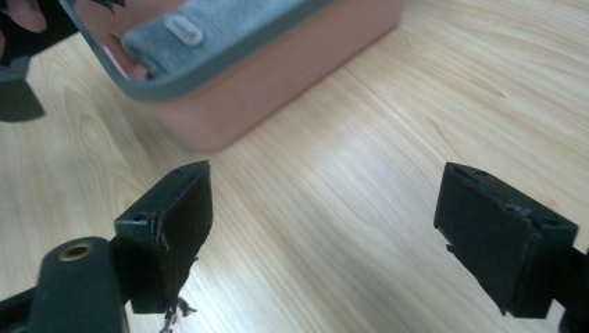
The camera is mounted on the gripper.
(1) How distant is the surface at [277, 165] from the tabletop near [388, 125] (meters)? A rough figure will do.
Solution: 0.09 meters
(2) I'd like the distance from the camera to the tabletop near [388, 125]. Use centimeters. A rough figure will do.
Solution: 24 centimeters
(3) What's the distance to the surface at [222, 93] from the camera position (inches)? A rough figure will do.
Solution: 8 inches
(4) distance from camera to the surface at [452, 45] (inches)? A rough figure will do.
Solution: 11 inches
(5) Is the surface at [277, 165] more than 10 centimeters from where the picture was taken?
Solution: Yes
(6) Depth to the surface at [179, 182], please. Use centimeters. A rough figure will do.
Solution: 7 centimeters
